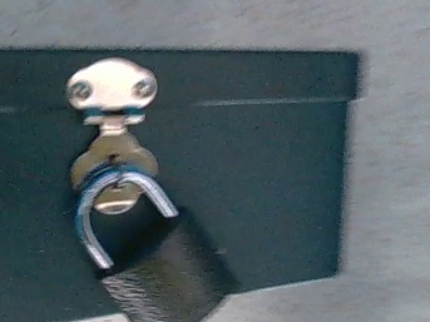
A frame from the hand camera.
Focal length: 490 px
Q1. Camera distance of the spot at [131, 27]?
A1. Approx. 0.256 meters

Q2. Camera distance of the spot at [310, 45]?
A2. Approx. 0.301 meters

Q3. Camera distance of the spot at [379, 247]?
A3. Approx. 0.341 meters

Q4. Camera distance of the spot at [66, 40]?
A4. Approx. 0.243 meters

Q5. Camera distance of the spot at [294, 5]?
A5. Approx. 0.294 meters

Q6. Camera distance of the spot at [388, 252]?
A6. Approx. 0.345 meters

